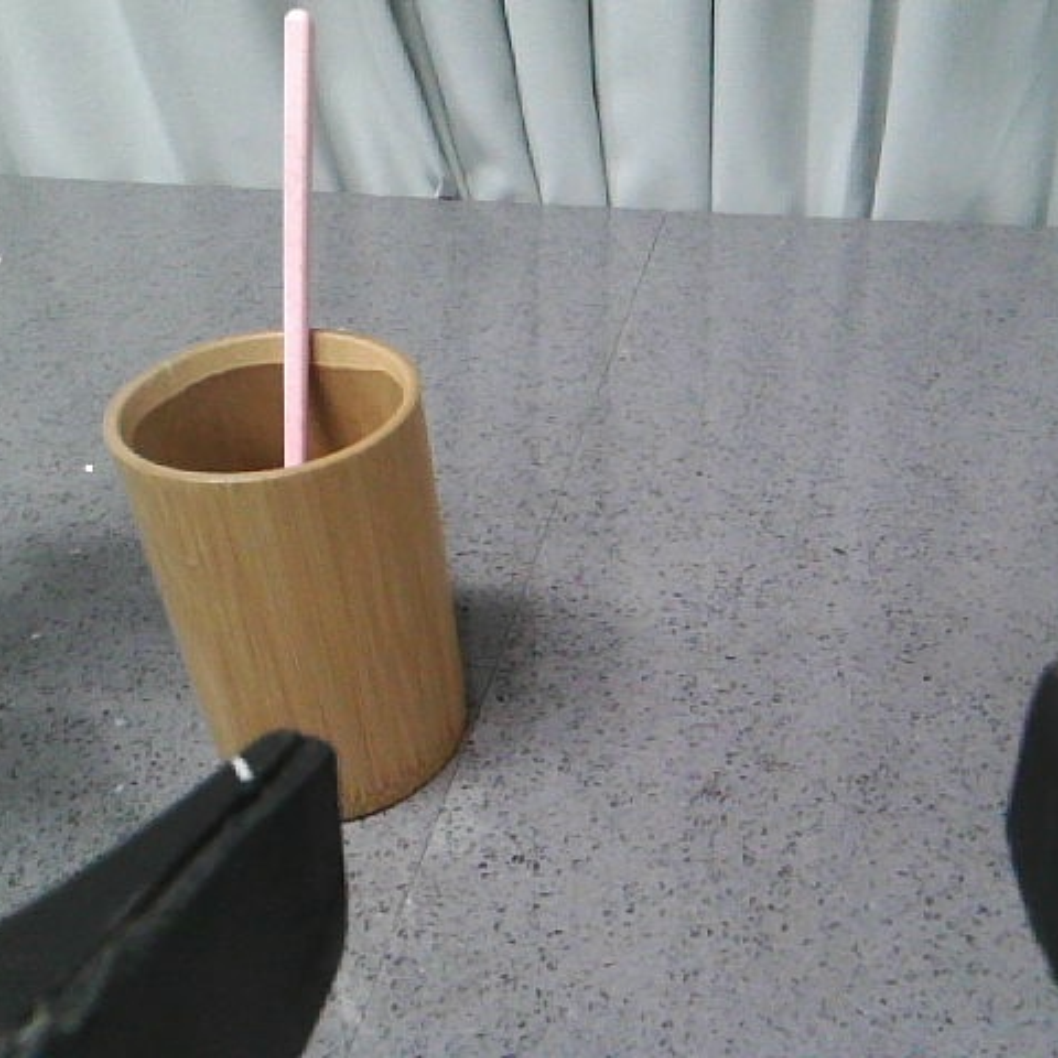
* **the bamboo cylinder at (x=298, y=574) length estimate:** 14.9 cm
* **the bamboo cylinder at (x=298, y=574) width:** 7.6 cm
